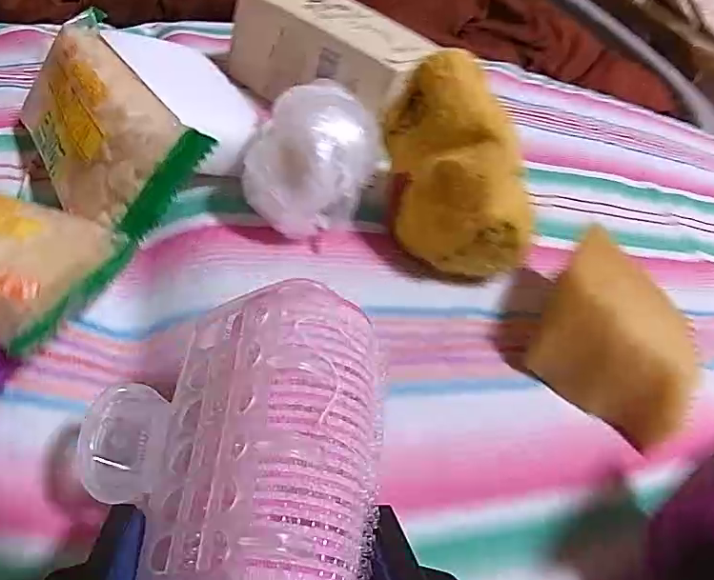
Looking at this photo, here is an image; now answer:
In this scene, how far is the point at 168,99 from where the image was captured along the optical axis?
19.2cm

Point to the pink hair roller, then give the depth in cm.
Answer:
(273, 433), 9.9 cm

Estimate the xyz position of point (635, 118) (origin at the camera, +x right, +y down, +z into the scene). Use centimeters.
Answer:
(23.6, -14.6, 43.7)

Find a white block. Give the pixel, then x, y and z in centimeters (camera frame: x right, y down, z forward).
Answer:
(201, 99), at (-5.7, -7.5, 21.3)

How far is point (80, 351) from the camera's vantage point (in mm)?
155

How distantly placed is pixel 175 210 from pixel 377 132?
7.7 centimetres

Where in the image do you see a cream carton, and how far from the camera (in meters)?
(330, 47), 0.236 meters

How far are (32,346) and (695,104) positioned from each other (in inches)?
30.84

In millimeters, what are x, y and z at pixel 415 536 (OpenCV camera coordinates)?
(17, 62, 141)

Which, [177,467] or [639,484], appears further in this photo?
[639,484]

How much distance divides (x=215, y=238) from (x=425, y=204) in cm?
7.3

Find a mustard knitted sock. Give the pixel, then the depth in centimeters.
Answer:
[459,175], 18.7 centimeters

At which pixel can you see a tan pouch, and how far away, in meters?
(616, 347), 0.178 meters

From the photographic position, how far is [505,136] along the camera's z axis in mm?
191

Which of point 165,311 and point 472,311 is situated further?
point 472,311

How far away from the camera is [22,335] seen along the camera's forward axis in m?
0.124

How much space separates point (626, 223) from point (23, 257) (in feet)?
0.960

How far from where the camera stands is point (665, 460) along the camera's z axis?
0.617 ft

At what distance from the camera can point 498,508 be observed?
0.154 m

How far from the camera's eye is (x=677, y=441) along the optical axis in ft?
0.646

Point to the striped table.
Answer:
(683, 175)

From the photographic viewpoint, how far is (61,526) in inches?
4.64

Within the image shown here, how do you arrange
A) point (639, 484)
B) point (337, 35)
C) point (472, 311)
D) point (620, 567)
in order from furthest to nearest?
point (337, 35), point (472, 311), point (639, 484), point (620, 567)
